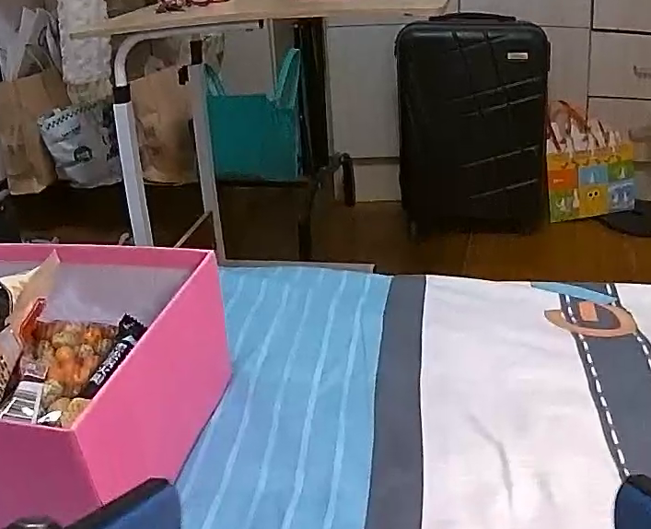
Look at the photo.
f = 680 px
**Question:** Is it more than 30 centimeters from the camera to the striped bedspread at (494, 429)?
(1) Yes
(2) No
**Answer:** (1) Yes

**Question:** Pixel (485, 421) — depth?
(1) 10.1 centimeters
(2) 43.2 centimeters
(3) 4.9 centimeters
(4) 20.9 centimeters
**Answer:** (2) 43.2 centimeters

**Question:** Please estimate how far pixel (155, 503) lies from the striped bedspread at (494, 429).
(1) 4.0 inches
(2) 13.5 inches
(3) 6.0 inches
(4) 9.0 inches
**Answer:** (2) 13.5 inches

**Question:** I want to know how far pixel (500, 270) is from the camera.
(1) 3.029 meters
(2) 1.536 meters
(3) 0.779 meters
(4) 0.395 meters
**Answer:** (2) 1.536 meters

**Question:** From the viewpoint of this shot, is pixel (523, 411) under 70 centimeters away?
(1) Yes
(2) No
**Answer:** (1) Yes

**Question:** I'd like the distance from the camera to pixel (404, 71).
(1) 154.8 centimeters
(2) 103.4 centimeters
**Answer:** (1) 154.8 centimeters

